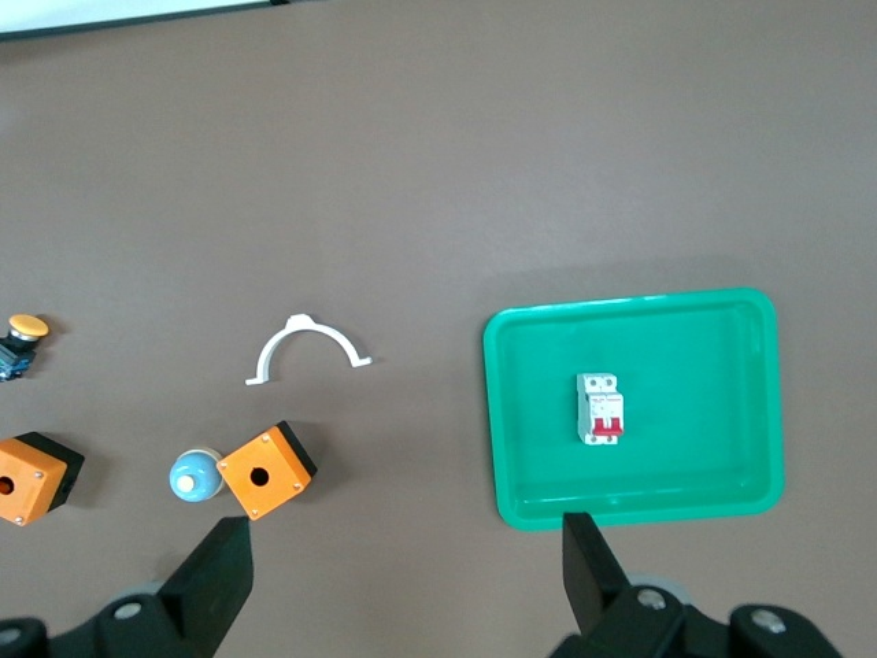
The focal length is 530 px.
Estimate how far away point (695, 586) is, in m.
0.645
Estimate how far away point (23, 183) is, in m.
0.644
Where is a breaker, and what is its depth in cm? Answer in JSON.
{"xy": [600, 409], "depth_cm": 57.3}
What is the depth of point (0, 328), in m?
0.656
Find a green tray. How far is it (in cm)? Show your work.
Position in the image: (629, 306)
Endpoints: (489, 422), (780, 398)
Span in pixels = √((780 - 489)² + (422 - 398)²) = 292 px
Actual span ≈ 33.7 cm
Depth = focal length × actual span / span in pixels = 530 × 33.7 / 292 = 61.2 cm
